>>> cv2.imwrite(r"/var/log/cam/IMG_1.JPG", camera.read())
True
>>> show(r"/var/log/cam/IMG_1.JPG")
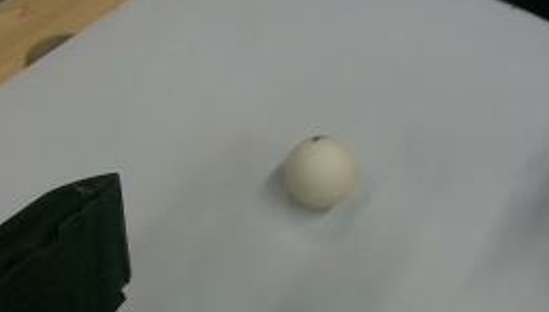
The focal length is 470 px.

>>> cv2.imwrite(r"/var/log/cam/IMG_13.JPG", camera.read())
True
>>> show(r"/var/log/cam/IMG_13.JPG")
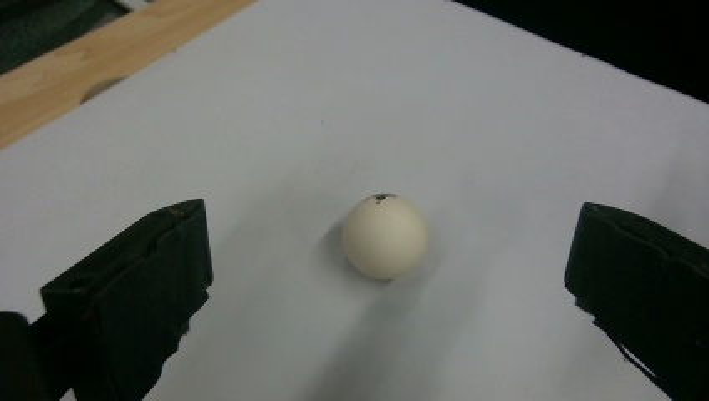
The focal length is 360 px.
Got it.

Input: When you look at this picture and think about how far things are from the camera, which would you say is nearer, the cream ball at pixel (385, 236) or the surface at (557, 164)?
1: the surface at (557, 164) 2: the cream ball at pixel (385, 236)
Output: 2
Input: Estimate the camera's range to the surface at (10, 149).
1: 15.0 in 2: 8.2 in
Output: 2
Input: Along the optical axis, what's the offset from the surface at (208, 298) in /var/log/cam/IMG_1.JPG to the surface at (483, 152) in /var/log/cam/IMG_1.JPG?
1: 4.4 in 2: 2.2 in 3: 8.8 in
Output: 2
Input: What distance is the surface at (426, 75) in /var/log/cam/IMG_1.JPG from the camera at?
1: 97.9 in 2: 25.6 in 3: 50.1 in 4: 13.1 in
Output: 4
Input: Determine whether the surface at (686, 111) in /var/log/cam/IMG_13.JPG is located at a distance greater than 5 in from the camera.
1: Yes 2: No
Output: 1
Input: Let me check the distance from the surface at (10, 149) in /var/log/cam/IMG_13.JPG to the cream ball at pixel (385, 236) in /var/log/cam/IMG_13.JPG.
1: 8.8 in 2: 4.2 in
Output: 1
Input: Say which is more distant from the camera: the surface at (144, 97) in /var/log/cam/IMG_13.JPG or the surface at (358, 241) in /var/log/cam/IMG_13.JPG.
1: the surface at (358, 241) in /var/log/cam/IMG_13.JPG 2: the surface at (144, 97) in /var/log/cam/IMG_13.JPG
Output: 2
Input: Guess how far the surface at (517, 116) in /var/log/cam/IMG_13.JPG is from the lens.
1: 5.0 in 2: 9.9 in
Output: 2
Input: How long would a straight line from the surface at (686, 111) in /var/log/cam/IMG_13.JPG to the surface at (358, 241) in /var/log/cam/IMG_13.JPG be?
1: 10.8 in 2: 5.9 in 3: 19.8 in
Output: 1
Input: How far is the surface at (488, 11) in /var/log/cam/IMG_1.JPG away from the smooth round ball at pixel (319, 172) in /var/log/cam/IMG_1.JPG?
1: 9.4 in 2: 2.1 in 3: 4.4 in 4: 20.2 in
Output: 1
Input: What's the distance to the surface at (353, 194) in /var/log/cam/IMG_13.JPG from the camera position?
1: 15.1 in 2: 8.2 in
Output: 2
